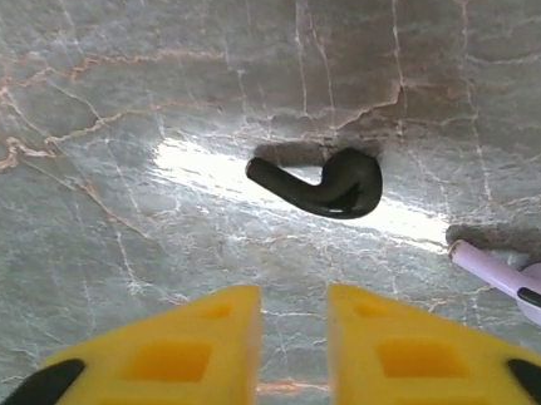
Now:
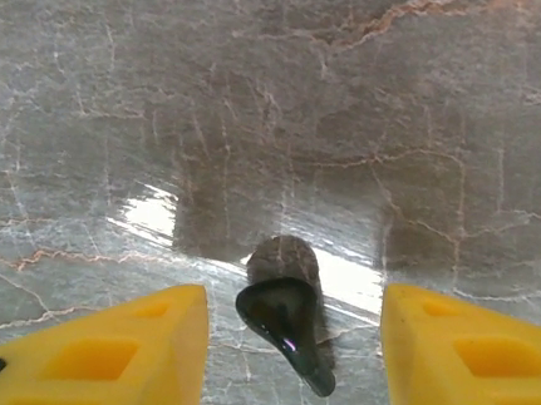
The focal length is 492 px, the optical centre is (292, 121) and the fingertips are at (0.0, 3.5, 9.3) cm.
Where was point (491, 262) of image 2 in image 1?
[500, 22]
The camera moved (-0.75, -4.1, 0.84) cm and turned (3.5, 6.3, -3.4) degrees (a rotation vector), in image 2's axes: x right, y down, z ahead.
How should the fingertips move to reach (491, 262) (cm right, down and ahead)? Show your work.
In image 1: (500, 22)
Lens distortion: small
Corrected for the turn = (500, 22) rotated by (-3.5, -6.3, 3.4) degrees = (442, 66)
Shift in y = 66 − 262 = -196 px
Pixels from centre = 66 − 121 = -55 px
Depth = (focal length × move down − pixels from centre × move ahead) / shift = (492 × (-4.1) − (-55) × 0.84) / (-196) = (-2017.2 − (-46.2)) / (-196) = -1971 / (-196) = 10.1 cm
Right of the camera = (x − centre x) × depth / focal length = (491 − 292) × 10.1 / 492 = 4.1 cm
Down from the camera = (y − centre y) × depth / focal length = (262 − 121) × 10.1 / 492 = 2.9 cm
Offset = (right, down, depth) − fingertips = (4.1, 2.9, 10.1) − (0.0, 3.5, 9.3) = (4.1, -0.6, 0.8) cm
Would closing now pinch that exact spot? maybe
